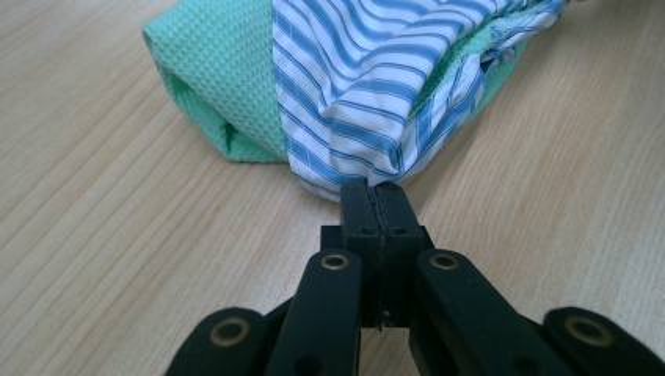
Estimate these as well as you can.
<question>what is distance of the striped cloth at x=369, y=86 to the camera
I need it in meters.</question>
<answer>0.096 m or so.</answer>
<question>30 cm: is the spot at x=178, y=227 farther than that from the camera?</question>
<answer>no</answer>
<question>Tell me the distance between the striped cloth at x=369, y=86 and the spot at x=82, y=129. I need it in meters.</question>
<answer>The distance is about 0.134 m.</answer>
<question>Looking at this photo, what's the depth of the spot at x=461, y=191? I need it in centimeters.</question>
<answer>Its depth is about 12.6 cm.</answer>
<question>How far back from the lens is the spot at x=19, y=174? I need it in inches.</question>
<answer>Depth: 5.7 in.</answer>
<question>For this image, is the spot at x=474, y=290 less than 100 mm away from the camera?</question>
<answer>yes</answer>
